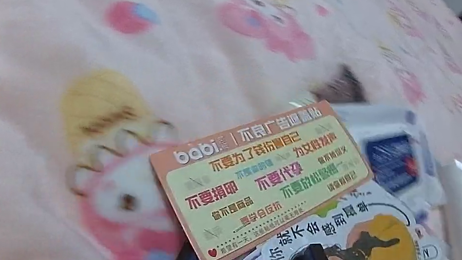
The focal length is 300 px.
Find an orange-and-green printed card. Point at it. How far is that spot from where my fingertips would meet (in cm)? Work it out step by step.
Where the fingertips would meet: pixel (249, 253), depth: about 13.1 cm
Orange-and-green printed card: pixel (259, 182), depth: about 12.8 cm
Forward = object depth - fingertip depth = 12.8 - 13.1 = -0.3 cm
Right of the fingertips: about 0.5 cm
Down from the fingertips: about -3.2 cm
Total distance = sqrt(forward^2 + right^2 + down^2) = sqrt((-0.3)^2 + 0.5^2 + (-3.2)^2) = 3.3 cm
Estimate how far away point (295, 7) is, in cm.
23.7
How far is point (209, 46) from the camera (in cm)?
17.0
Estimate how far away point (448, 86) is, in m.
0.411
